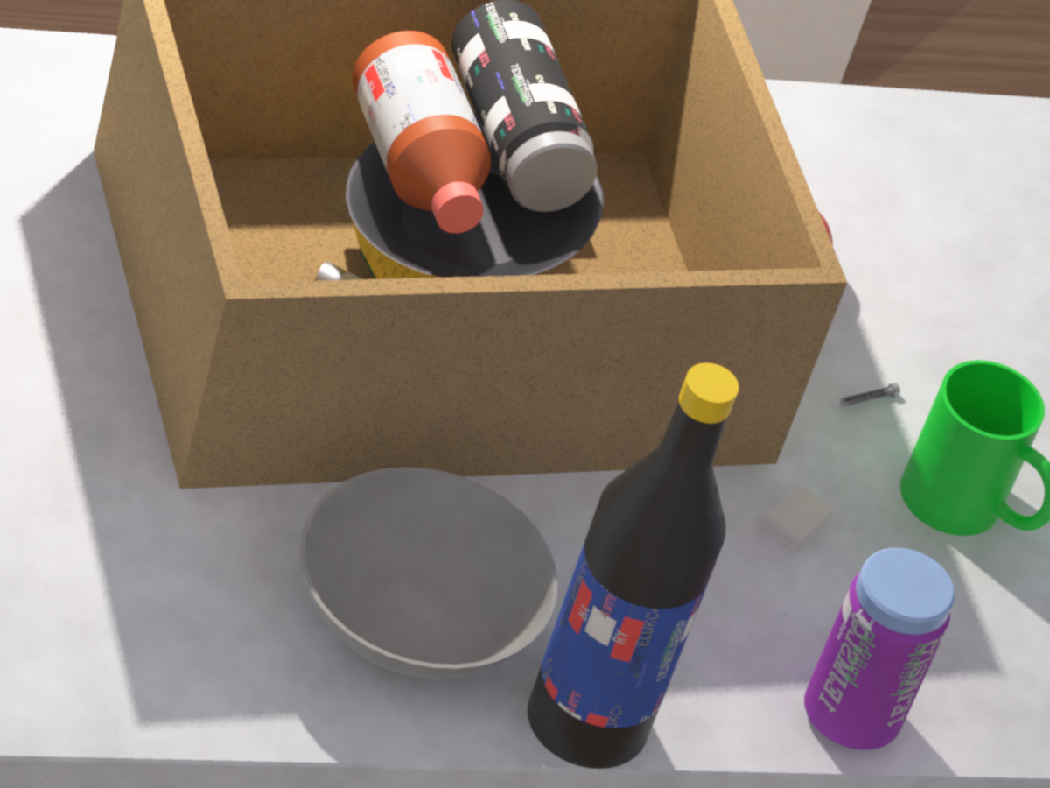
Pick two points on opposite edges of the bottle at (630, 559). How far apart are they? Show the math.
True size ≈ 7.5 cm
Edge pixels: (584, 543), (706, 586)
Size in pixels = √((706 − 584)² + (586 − 543)²) = 129 px
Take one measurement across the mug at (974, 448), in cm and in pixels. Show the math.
True size ≈ 11.5 cm
Edge pixels: (974, 360), (974, 534)
Size in pixels = 534 − 360 = 174 px
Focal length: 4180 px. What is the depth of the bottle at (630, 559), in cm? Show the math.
Depth = focal length × true size / size in pixels = 4180 × 7.5 / 129 = 243.0 cm
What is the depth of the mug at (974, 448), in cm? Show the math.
Depth = focal length × true size / size in pixels = 4180 × 11.5 / 174 = 276.3 cm
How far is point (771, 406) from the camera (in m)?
2.677
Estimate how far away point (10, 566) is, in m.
2.519
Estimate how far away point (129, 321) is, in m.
2.681
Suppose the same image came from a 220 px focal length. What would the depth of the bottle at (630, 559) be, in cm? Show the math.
Depth = focal length × true size / size in pixels = 220 × 7.5 / 129 = 12.8 cm
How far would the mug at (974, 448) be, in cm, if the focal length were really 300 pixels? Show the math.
Depth = focal length × true size / size in pixels = 300 × 11.5 / 174 = 19.8 cm
